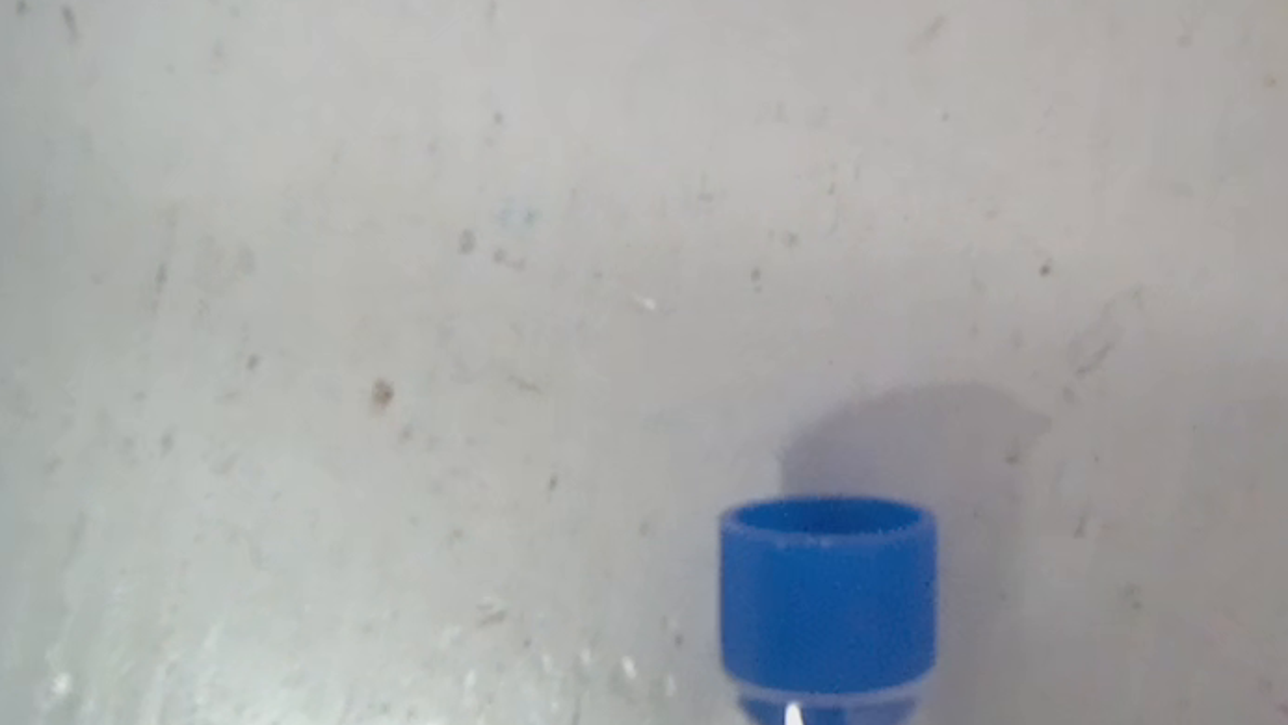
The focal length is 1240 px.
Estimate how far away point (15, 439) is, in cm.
10.1
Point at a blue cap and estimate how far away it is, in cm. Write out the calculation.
Pixel: (824, 560)
Edge pixels: (722, 596), (935, 596)
Size in pixels = 935 − 722 = 213 px
Actual size ≈ 1.4 cm
Depth = focal length × actual size ÷ size in pixels = 1240 × 1.4 ÷ 213 = 8.2 cm
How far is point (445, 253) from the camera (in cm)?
9.7
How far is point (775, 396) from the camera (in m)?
0.095
